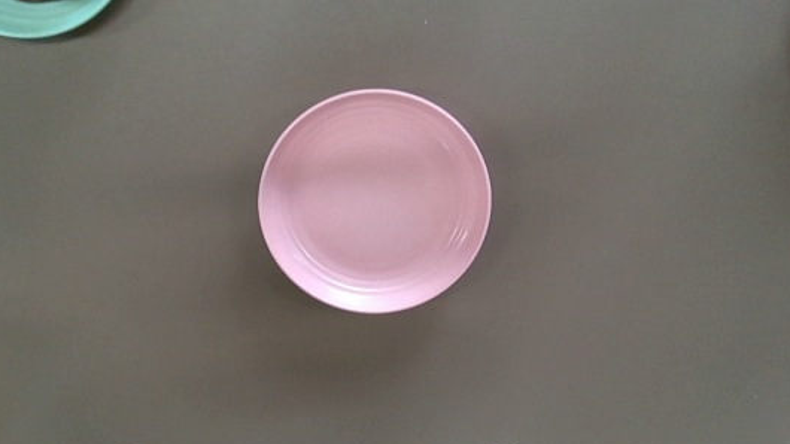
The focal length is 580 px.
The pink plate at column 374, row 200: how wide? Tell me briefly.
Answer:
Edge to edge, the pink plate at column 374, row 200 spans 19.5 centimetres.
